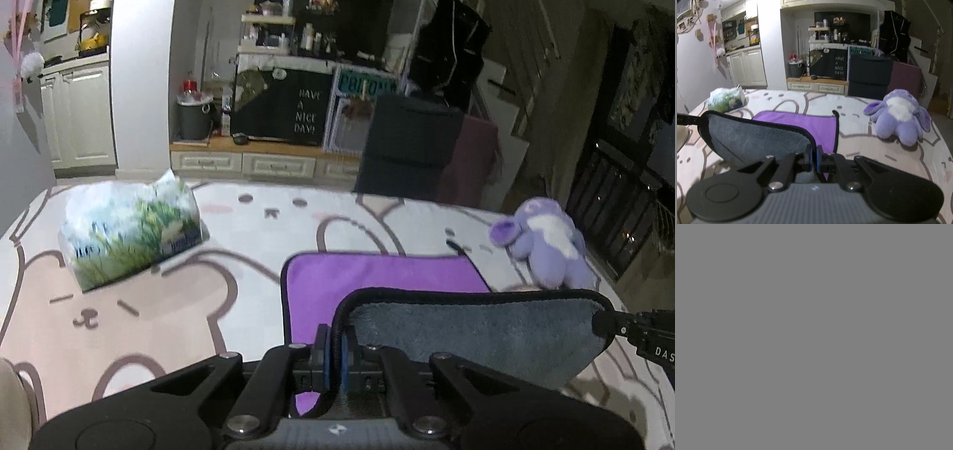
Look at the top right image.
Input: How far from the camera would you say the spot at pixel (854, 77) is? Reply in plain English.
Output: Measured from the camera, the spot at pixel (854, 77) is 1075 mm away.
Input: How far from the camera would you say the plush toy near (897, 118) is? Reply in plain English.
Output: Measured from the camera, the plush toy near (897, 118) is 311 mm away.
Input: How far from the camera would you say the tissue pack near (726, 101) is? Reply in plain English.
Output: Measured from the camera, the tissue pack near (726, 101) is 460 mm away.
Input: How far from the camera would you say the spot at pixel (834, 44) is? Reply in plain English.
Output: Measured from the camera, the spot at pixel (834, 44) is 1803 mm away.
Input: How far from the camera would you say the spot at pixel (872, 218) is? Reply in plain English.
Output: Measured from the camera, the spot at pixel (872, 218) is 33 mm away.
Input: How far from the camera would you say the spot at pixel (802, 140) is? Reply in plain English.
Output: Measured from the camera, the spot at pixel (802, 140) is 152 mm away.
